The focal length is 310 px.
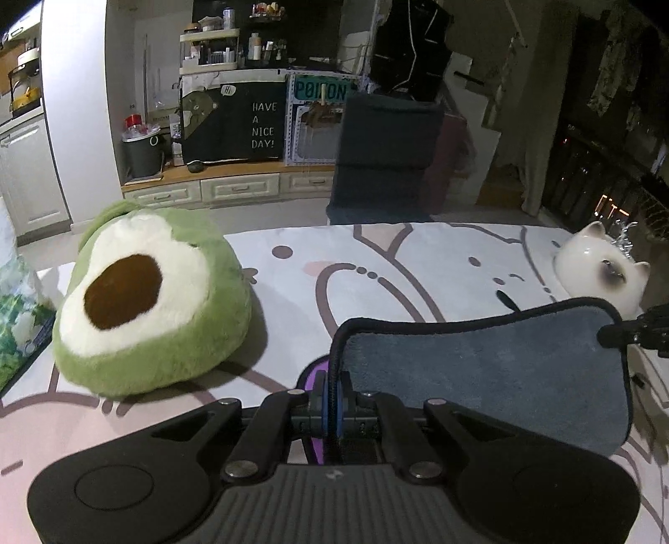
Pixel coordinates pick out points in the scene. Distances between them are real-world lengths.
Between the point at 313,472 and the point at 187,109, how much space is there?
189.3cm

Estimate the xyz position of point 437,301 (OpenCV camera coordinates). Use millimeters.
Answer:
(114, -5, 331)

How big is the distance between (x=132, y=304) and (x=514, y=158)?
330.7cm

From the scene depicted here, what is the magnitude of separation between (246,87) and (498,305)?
170.5 centimetres

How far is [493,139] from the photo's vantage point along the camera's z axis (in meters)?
1.882

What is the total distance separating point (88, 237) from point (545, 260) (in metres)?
0.638

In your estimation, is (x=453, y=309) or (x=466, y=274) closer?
(x=453, y=309)

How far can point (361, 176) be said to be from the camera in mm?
1001

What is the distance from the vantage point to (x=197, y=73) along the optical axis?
47.61 inches

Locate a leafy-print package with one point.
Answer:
(21,331)

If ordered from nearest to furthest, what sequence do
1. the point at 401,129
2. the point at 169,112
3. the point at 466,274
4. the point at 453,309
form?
the point at 453,309 < the point at 466,274 < the point at 401,129 < the point at 169,112

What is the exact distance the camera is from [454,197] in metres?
2.225

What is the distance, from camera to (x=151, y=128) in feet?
4.559

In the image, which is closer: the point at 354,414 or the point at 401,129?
the point at 354,414

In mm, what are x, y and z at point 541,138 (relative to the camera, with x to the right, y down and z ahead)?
(1855, -1500, 2032)

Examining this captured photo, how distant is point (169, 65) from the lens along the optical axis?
1.340 meters

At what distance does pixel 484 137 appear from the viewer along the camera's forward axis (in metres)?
1.849

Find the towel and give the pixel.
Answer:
(494, 360)

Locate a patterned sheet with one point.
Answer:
[376, 268]

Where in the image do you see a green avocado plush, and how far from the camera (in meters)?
(151, 301), 0.177 meters

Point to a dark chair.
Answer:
[385,159]

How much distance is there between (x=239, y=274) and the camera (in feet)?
0.727
